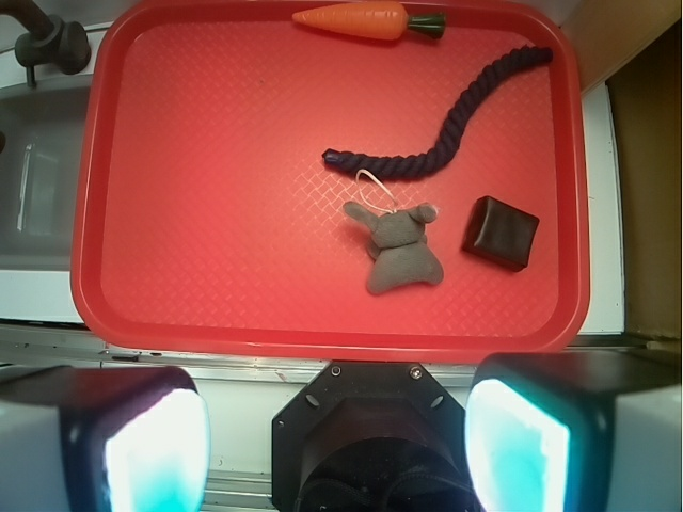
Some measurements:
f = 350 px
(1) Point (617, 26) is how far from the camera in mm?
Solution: 223 mm.
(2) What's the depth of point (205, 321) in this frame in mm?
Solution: 286 mm.
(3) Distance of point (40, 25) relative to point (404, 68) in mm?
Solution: 315 mm.
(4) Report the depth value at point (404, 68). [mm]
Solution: 293 mm.
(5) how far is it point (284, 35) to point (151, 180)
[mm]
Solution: 171 mm.
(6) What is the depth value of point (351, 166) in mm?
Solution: 284 mm.
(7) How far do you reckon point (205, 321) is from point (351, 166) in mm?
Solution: 173 mm.
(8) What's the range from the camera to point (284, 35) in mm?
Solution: 298 mm.
